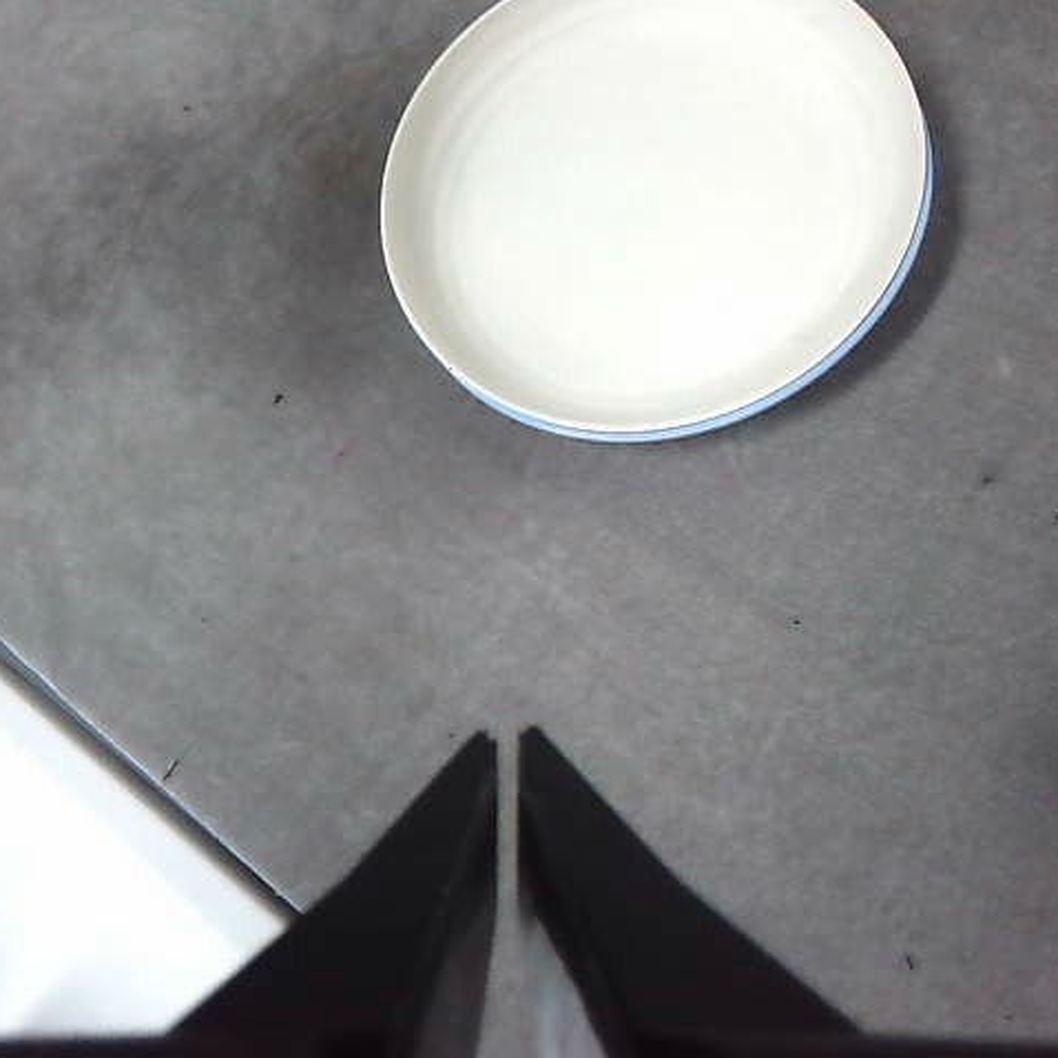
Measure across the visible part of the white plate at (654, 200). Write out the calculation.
Real span: about 20.3 cm
Opposite edges: (381, 218), (926, 218)
Span in the image = 926 - 381 = 545 px
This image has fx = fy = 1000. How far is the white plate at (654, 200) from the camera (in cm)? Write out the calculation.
Distance from the camera = focal length * real span / span in the image = 1000 * 20.3 / 545 = 37.2 cm
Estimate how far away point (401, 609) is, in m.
0.381
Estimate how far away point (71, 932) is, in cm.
37.3
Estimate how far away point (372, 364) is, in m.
0.422
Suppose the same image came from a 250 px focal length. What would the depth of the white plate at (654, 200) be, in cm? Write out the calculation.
Distance from the camera = focal length * real span / span in the image = 250 * 20.3 / 545 = 9.3 cm
